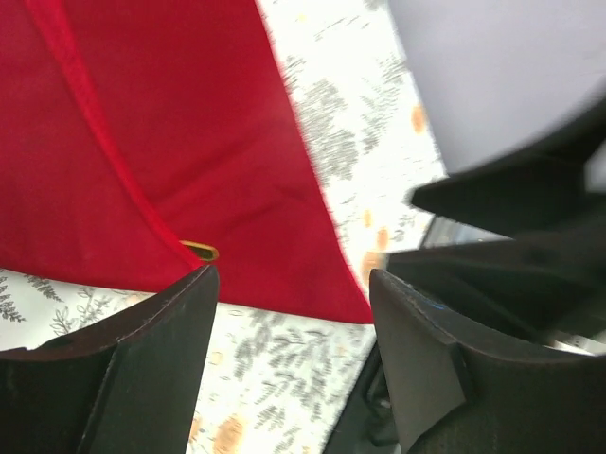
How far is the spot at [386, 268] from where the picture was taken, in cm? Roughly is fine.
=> 20 centimeters
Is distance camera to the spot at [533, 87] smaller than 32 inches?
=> yes
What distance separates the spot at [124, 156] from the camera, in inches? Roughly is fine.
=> 9 inches
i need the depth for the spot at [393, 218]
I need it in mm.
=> 446 millimeters
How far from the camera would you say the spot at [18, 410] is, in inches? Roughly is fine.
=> 2 inches
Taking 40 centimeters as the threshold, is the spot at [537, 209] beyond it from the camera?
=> no
